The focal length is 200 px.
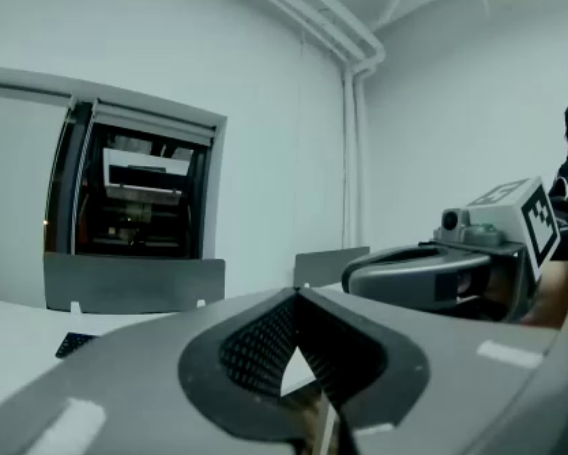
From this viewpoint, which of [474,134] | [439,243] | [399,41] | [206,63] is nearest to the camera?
[439,243]

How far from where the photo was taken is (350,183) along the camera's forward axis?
5.491 ft

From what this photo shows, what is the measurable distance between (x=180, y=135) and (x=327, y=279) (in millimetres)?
1322

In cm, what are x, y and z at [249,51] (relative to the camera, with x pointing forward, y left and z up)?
(107.3, 25.8, 117.9)

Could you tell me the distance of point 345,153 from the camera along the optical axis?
1688 millimetres

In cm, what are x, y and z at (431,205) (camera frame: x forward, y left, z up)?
(136.0, -113.1, 13.5)

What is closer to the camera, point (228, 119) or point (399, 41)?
point (228, 119)

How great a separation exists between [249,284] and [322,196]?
2.669ft

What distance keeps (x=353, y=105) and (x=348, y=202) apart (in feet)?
3.138

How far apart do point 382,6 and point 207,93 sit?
6.987 feet

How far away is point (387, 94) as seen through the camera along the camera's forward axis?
1.546 metres

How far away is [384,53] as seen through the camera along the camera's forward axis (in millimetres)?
1331

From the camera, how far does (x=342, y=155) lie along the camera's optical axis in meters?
1.674

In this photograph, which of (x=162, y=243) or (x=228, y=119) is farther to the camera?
(x=162, y=243)

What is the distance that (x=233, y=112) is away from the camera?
105.4 cm

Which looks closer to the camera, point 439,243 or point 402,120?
point 439,243

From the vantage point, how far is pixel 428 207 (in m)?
1.378

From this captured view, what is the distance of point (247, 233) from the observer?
1.164 meters

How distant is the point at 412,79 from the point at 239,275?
2113 mm

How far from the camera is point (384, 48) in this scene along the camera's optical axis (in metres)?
1.485

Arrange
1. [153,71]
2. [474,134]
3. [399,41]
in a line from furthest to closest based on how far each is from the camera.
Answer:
[399,41] > [474,134] > [153,71]

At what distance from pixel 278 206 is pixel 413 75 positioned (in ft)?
5.594

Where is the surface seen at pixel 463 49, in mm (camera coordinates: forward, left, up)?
(923, -1499, 1405)
